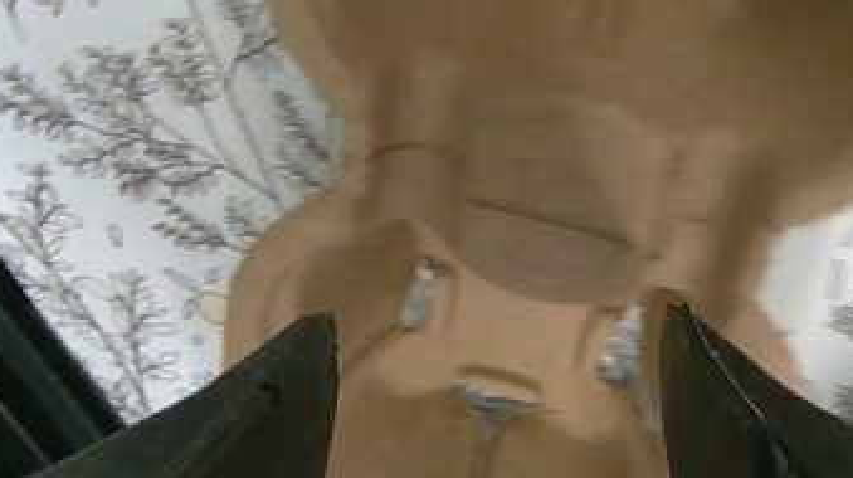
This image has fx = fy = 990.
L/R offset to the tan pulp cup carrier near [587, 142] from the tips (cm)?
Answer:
1.3 to the right
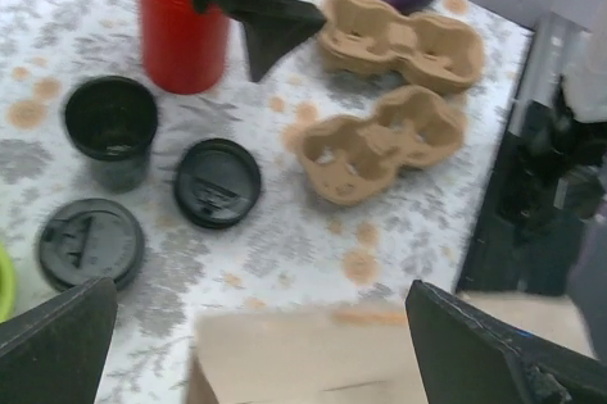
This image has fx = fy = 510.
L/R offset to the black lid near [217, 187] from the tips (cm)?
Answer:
5.1 to the left
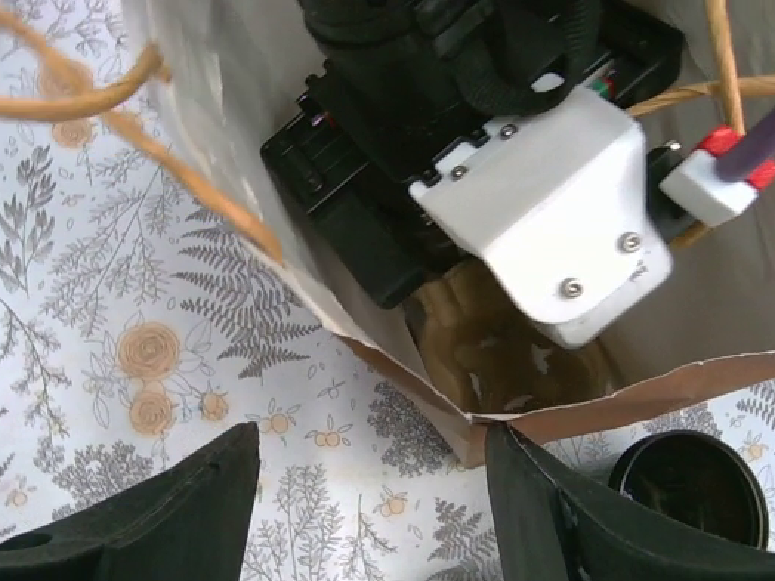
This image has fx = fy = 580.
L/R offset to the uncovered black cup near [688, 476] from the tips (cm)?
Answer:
18.3 to the right
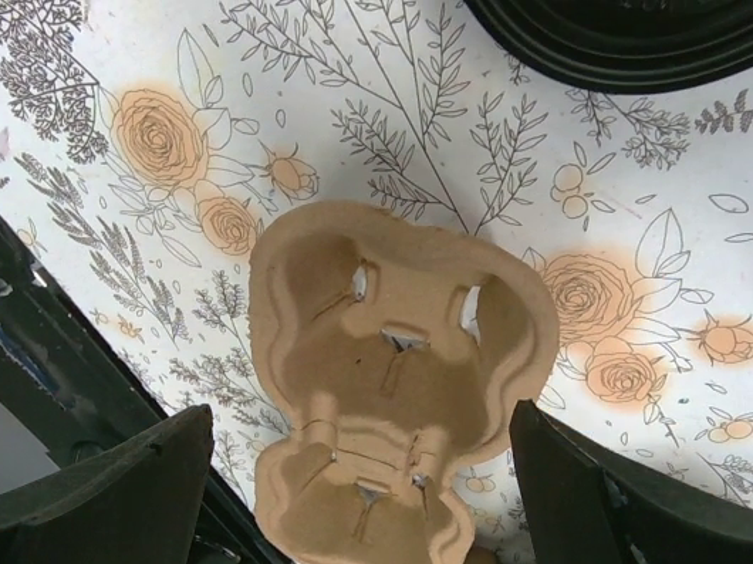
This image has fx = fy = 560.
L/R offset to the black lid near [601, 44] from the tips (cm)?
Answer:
5.4 to the right
